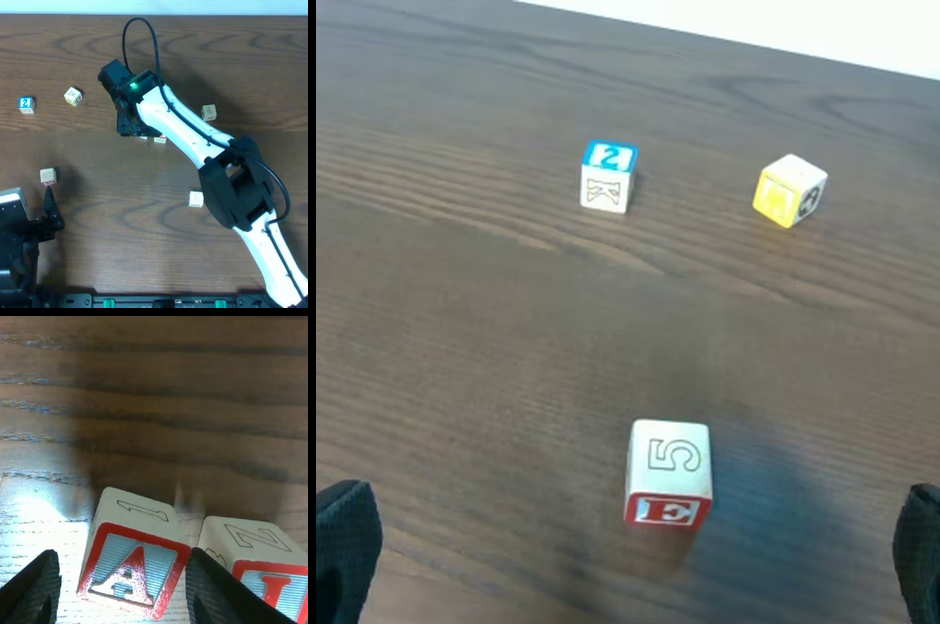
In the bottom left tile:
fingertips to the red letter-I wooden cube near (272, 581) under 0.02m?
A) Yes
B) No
B)
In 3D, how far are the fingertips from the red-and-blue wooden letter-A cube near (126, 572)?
0.010m
